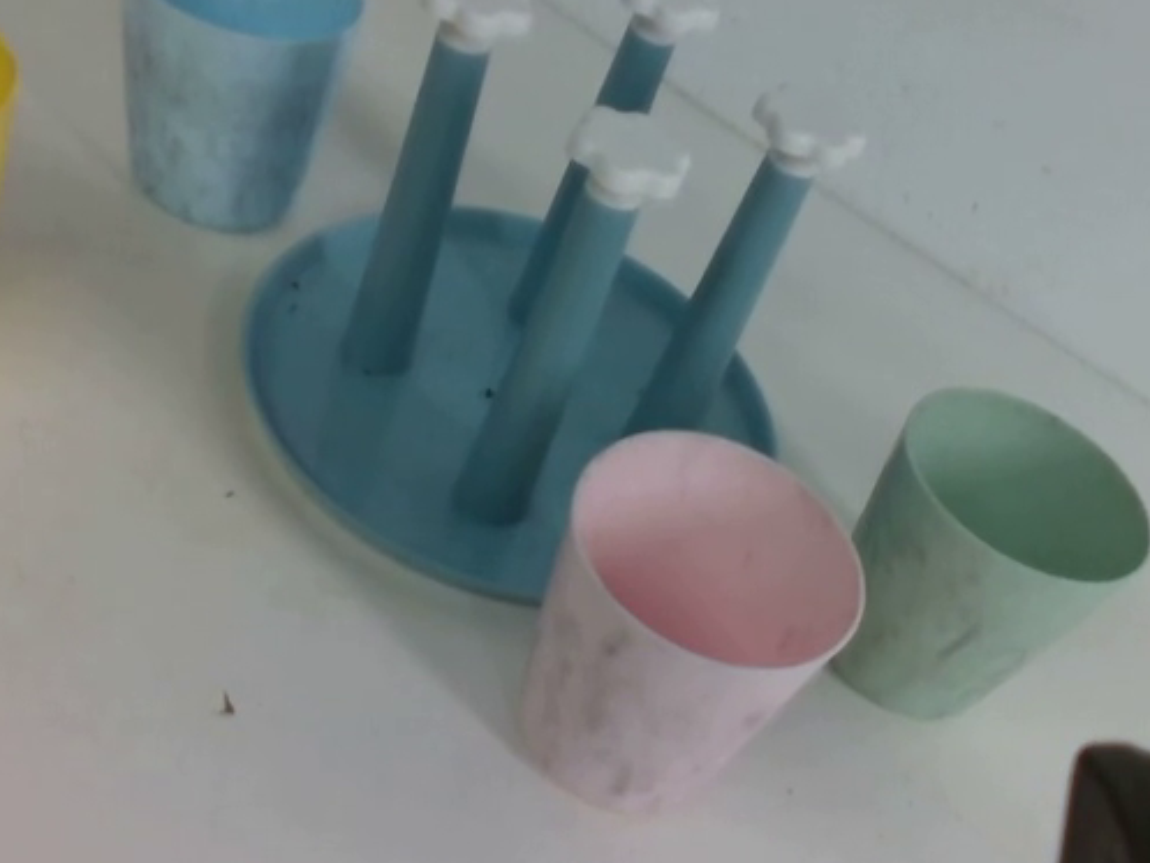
> Need depth of the stand at [362, 429] from the camera. Use mm.
about 452 mm
> Find the true width of the cup at [986, 556]. Use mm.
about 69 mm
> What's the depth to the cup at [986, 556] in mm?
about 382 mm
> Looking at this picture, how long is the cup at [986, 556] in mm?
about 104 mm
